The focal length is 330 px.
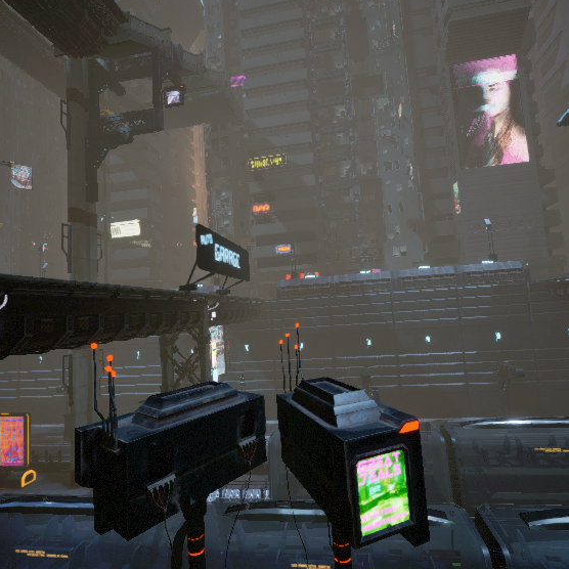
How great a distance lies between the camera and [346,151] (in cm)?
4402

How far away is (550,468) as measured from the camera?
43.8 feet

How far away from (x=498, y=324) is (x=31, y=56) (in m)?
57.1

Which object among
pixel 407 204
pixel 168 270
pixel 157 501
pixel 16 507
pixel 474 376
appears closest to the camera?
pixel 157 501

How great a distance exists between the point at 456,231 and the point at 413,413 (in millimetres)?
25735

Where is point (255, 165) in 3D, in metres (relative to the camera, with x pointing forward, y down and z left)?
(44.81, -16.34, 3.90)

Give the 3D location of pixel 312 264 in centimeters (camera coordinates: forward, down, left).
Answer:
(4273, -264, -376)

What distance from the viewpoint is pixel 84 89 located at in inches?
1016

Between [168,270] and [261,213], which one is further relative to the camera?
[168,270]

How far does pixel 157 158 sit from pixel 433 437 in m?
55.7

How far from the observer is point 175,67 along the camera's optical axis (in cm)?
2697

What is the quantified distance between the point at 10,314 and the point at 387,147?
152 feet

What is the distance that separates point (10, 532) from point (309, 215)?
3871cm

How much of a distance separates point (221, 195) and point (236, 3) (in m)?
30.8

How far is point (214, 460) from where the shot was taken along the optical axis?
5404mm

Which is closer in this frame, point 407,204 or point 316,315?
point 316,315

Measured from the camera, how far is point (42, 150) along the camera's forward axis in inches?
2549

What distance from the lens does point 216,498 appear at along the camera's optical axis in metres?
18.9

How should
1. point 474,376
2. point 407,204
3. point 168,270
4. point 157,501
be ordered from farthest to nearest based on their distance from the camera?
point 168,270 > point 407,204 > point 474,376 > point 157,501

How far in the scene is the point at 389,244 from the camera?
4399 centimetres

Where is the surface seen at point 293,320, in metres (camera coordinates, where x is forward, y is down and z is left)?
(33.04, 3.64, -0.94)

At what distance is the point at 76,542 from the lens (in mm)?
11355

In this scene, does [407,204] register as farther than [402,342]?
Yes
